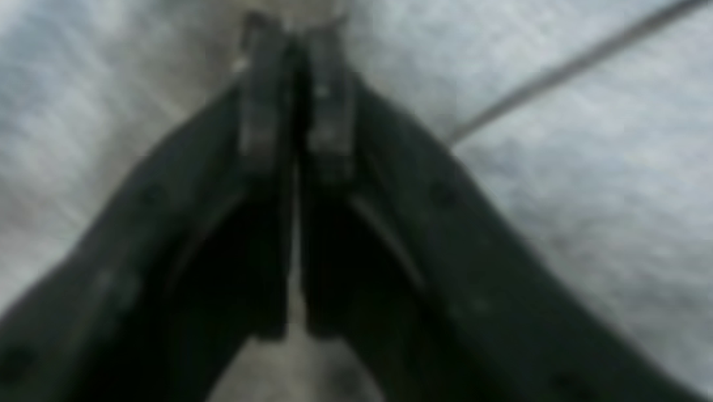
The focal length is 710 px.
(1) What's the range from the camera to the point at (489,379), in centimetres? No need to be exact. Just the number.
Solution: 6
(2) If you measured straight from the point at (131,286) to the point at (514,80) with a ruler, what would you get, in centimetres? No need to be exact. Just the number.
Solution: 8
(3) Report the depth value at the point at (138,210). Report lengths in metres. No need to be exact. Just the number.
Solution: 0.08
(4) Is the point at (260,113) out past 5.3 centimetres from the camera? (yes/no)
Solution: yes
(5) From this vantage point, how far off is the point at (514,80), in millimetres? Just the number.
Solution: 128
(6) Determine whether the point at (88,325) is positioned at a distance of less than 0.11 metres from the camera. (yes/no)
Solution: yes
